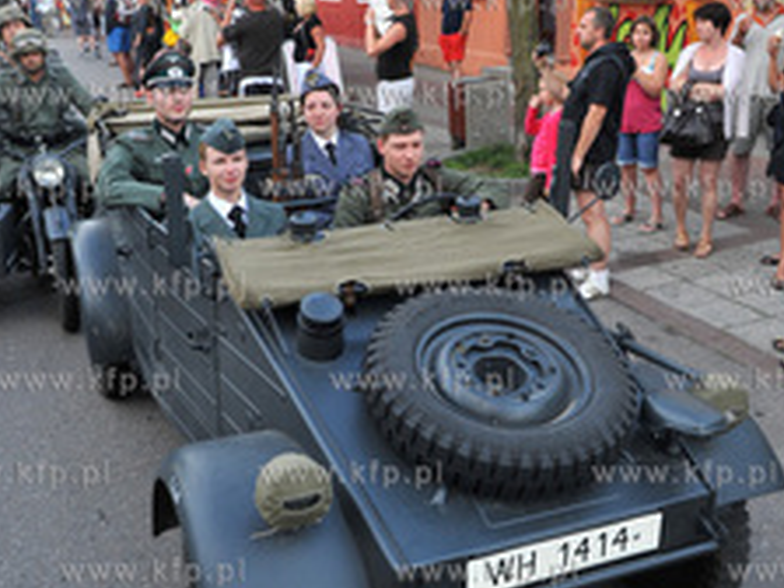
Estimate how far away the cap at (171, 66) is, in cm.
405.0
